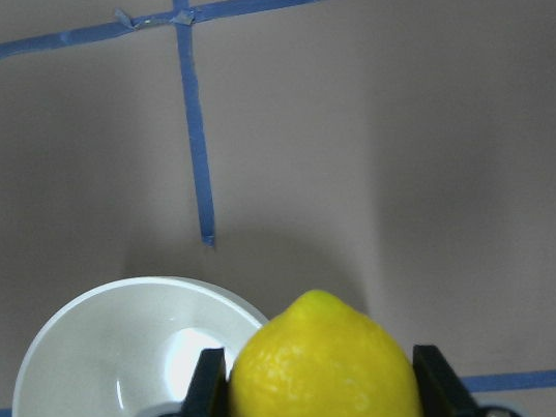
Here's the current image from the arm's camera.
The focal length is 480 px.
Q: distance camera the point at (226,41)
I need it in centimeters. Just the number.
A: 29.0
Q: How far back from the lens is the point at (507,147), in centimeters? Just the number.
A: 27.1
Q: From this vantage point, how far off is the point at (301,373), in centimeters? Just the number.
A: 14.1
